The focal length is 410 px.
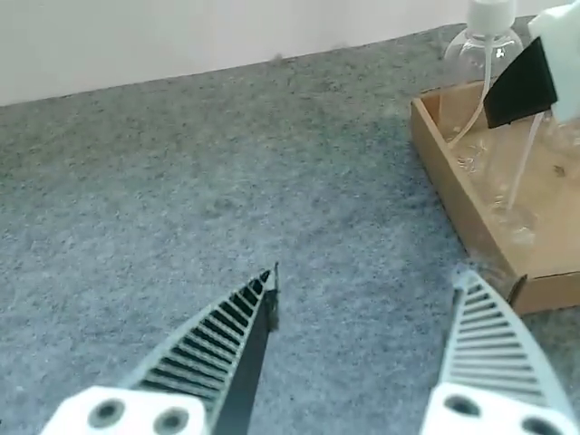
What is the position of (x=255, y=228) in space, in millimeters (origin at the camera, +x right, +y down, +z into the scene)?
(-24, 8, 288)

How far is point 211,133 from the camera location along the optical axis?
36.9cm

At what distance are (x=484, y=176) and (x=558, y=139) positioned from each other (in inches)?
2.50

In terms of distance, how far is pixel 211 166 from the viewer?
0.339m

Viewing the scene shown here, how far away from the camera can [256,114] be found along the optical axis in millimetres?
375

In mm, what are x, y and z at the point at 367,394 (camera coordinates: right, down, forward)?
(39, 89, 205)

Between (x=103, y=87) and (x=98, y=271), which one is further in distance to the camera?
(x=103, y=87)

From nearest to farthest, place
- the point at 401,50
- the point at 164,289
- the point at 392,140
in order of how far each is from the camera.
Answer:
the point at 164,289, the point at 392,140, the point at 401,50

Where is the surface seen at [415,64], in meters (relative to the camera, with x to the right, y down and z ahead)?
(0.117, -0.141, 0.382)

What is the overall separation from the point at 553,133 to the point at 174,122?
314mm

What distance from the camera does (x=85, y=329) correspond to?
0.850 feet

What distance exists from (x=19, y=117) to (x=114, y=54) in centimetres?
13.0

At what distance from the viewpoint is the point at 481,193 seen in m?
0.272

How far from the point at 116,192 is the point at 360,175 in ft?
0.653

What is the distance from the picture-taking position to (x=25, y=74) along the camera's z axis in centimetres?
44.8

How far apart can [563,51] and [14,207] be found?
393mm

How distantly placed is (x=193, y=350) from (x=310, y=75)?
1.157 ft

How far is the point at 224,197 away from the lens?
0.314 meters

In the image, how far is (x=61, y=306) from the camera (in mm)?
274

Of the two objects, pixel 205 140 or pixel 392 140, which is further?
pixel 205 140

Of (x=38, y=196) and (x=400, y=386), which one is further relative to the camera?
(x=38, y=196)

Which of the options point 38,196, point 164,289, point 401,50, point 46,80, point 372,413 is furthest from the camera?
point 46,80

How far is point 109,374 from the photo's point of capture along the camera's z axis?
0.775 feet
